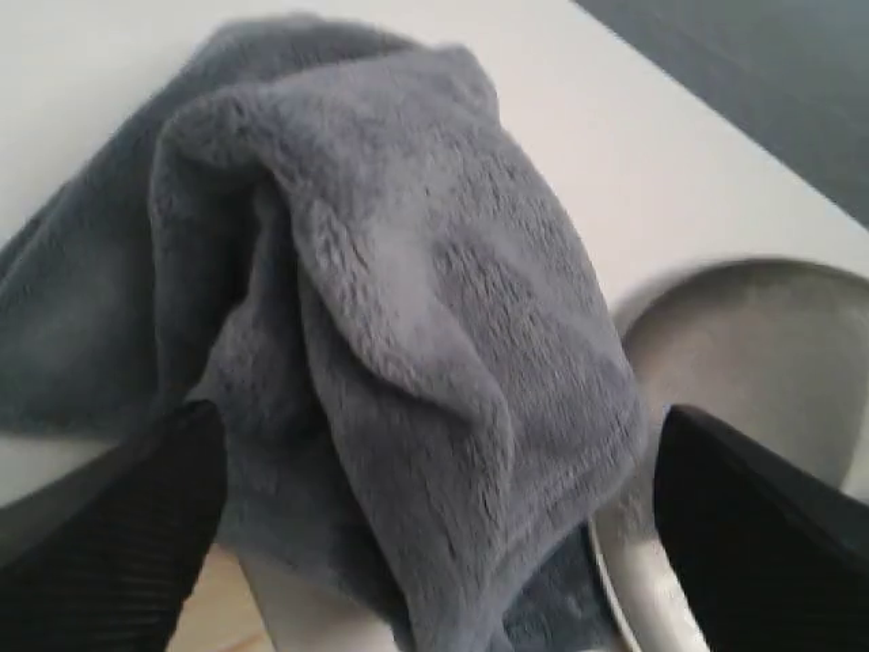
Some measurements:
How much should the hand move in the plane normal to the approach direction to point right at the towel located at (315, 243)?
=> left 0.029 m, up 0.031 m
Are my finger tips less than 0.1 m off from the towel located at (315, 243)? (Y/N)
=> Y
